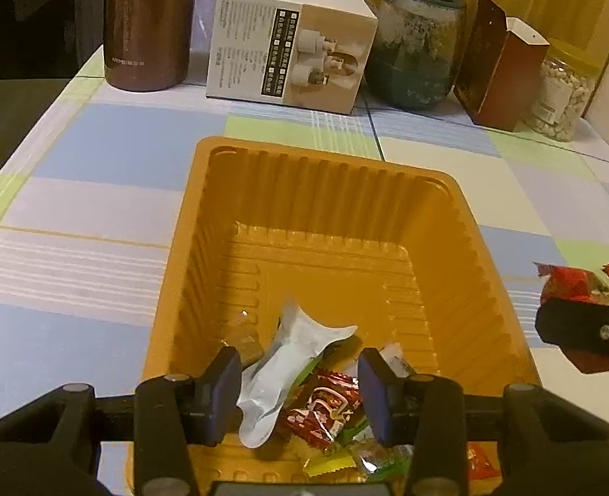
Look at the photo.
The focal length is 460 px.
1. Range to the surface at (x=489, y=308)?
about 11.1 in
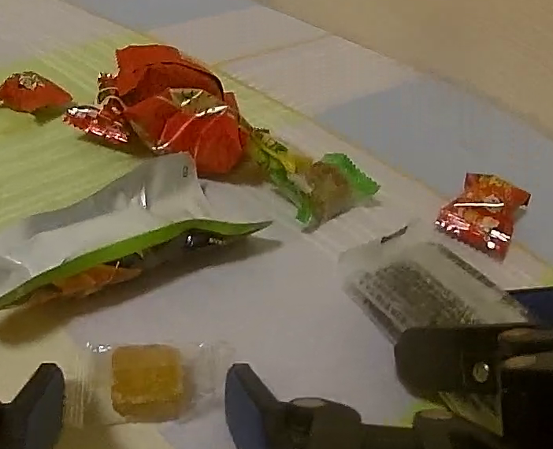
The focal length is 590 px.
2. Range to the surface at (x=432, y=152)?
about 12.0 in
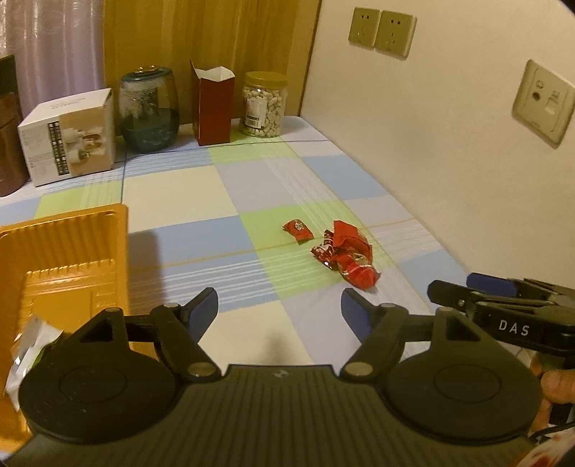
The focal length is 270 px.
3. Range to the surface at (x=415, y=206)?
about 17.4 in
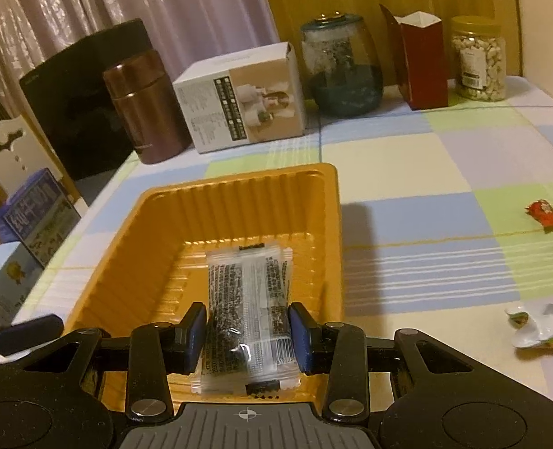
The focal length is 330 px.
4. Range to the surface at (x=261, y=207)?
about 13.6 in
